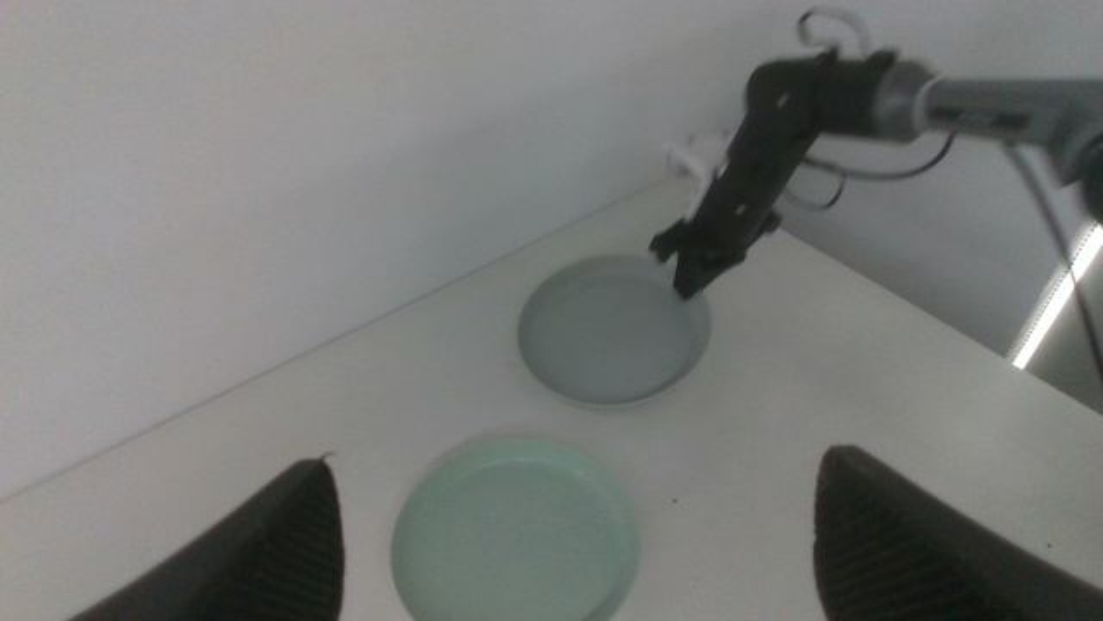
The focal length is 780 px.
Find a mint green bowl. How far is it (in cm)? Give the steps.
Location: (516, 530)
Endpoints: (395, 529), (636, 529)
Size in pixels = 636 - 395 = 241 px
Actual size ≈ 18.6 cm
Depth = focal length × actual size / size in pixels = 780 × 18.6 / 241 = 60.2 cm
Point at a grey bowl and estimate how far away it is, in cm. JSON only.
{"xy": [614, 328], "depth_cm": 77.0}
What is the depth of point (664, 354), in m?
0.74
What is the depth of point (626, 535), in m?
0.60
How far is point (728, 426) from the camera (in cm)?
68.5
